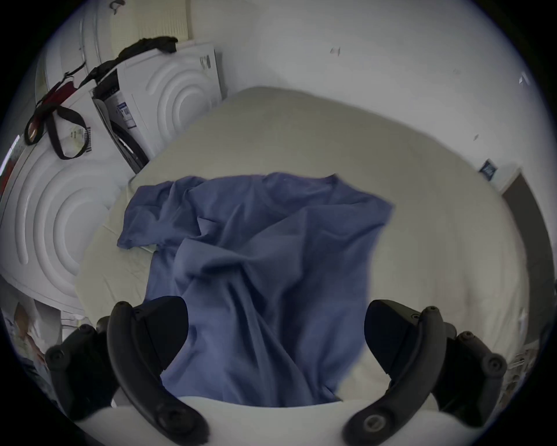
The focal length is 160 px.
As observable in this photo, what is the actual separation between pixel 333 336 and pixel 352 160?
0.364m

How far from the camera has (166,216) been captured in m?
0.255

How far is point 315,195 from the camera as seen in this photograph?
0.276 m

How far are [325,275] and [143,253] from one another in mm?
317

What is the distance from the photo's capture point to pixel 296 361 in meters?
0.156

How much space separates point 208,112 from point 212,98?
0.313m

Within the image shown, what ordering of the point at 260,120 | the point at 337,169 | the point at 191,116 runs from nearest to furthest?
the point at 337,169 < the point at 260,120 < the point at 191,116

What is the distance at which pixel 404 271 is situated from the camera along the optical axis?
0.716 feet

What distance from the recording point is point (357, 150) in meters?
0.376

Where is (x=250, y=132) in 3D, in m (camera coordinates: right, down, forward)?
(-0.078, -0.251, 0.406)

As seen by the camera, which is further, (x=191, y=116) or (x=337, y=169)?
(x=191, y=116)

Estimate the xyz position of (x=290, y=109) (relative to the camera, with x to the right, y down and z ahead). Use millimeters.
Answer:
(41, -414, 502)

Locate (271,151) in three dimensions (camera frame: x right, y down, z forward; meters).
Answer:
(-0.016, -0.167, 0.360)

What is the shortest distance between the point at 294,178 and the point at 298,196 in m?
0.048

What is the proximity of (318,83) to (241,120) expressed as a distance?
0.560 meters

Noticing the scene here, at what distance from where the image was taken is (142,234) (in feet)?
0.776

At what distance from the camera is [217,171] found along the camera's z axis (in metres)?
0.327

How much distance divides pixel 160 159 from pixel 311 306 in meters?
0.499

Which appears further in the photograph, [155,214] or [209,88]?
[209,88]

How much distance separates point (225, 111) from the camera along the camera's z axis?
0.490m

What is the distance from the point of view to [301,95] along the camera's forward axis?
0.606 metres

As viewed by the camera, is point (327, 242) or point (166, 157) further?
point (166, 157)

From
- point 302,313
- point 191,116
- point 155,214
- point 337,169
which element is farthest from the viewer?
point 191,116
